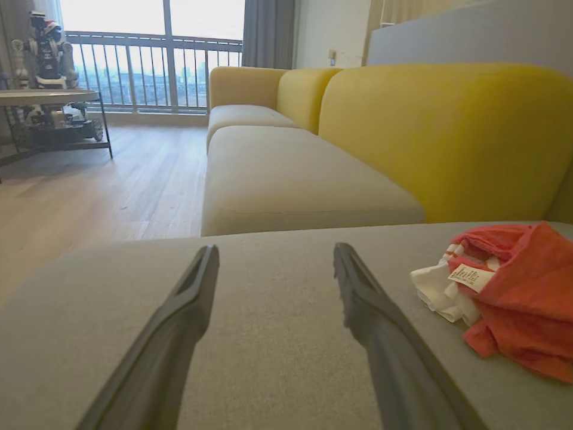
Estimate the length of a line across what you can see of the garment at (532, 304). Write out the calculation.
Actual size: about 12.7 cm
Opposite edges: (515, 361), (555, 231)
Size in pixels = sqrt((555 - 515)^2 + (361 - 231)^2) = 136 px
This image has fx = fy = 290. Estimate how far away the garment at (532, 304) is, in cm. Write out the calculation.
Distance from the camera = focal length * actual size / size in pixels = 290 * 12.7 / 136 = 27.1 cm
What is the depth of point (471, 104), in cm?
67.4
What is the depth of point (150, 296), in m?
0.33
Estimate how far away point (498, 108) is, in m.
0.63
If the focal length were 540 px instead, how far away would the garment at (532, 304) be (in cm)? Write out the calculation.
Distance from the camera = focal length * actual size / size in pixels = 540 * 12.7 / 136 = 50.4 cm
